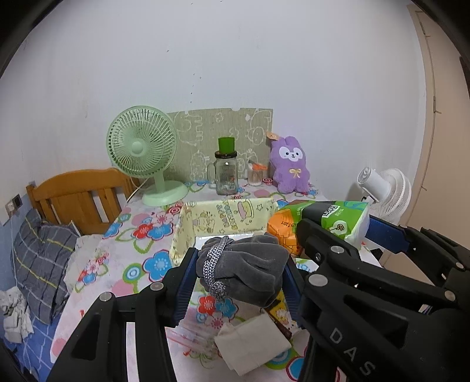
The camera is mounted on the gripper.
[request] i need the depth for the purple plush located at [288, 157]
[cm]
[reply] Approximately 60.1 centimetres
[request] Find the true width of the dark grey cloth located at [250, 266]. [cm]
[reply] Approximately 3.6 centimetres
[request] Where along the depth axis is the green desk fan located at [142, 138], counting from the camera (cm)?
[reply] Approximately 40.2 centimetres
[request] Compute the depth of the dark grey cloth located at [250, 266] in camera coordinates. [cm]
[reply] Approximately 9.2 centimetres
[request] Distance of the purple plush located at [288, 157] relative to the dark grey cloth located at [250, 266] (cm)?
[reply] Approximately 57.3 centimetres
